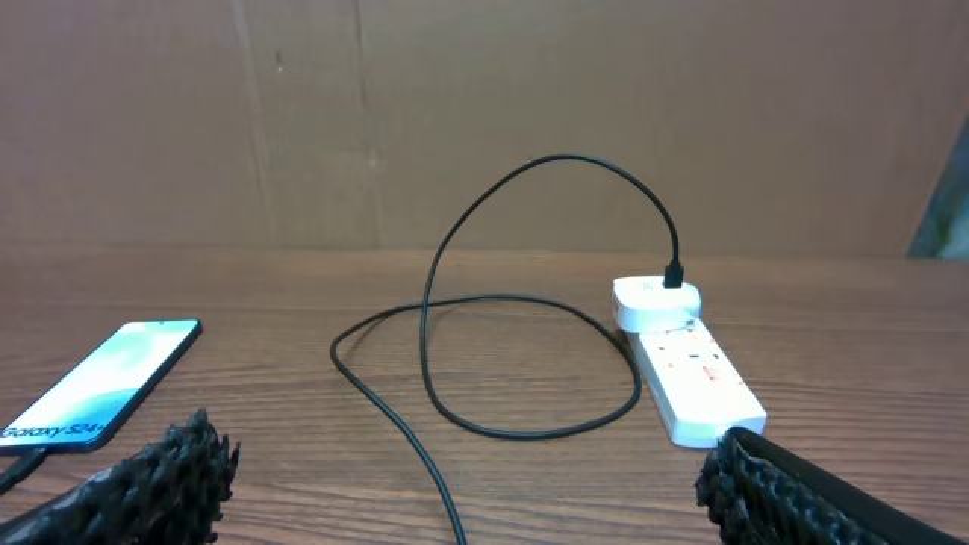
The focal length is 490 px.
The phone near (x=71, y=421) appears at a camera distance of 0.349m.
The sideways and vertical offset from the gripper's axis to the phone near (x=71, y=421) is 0.294m to the left and 0.173m down.
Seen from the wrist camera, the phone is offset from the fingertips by 0.294m to the left.
